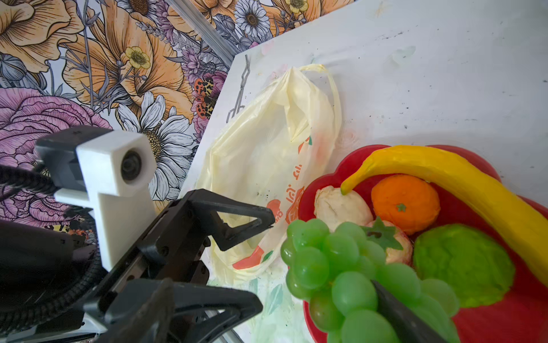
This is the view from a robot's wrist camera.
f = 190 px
What vertical jog, in the gripper's frame, puts the fingertips in line with the banana near (x=434, y=165)? -> up by 1.5 centimetres
Estimate how much forward motion is left before the fingertips draw even with the plastic bag near (x=269, y=154). -> 37.0 centimetres
Is the target, the banana near (x=434, y=165), left or right of where the fingers are? -> right
How much lateral travel brings the tool tip in line with the plastic bag near (x=269, y=154)? -> right by 0.7 centimetres
